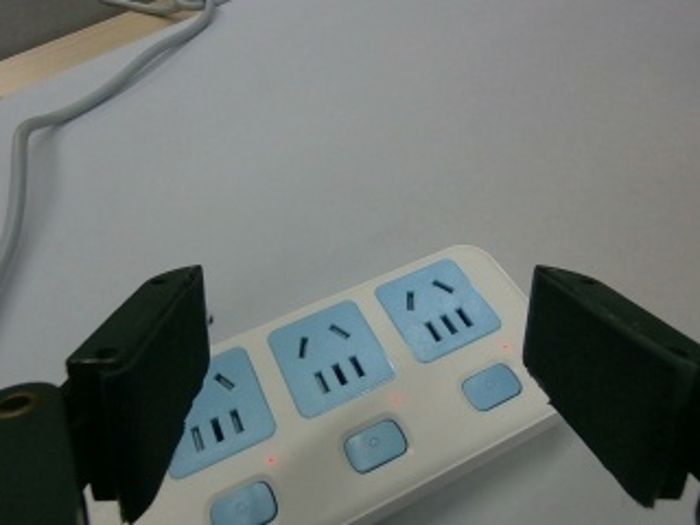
**Which has the larger distance to the camera, the spot at (681, 173) or the power strip at (359, 383)?
1: the power strip at (359, 383) 2: the spot at (681, 173)**
2

**Who is nearer to the camera, the spot at (200, 53) or the spot at (136, 143)?
1: the spot at (136, 143) 2: the spot at (200, 53)**
1

**How much distance lies between the power strip at (359, 383) and the spot at (136, 143), point to point?
1: 21.2 cm 2: 41.8 cm**
1

**Looking at this photo, what's the depth of the spot at (335, 241)?
1: 23.1 cm 2: 11.4 cm**
1

**the depth at the spot at (296, 477)?
1: 26.9 cm 2: 13.8 cm**
2

**Which is farther from the spot the photo was taken from, the spot at (517, 176) or the spot at (683, 427)?
1: the spot at (517, 176) 2: the spot at (683, 427)**
1

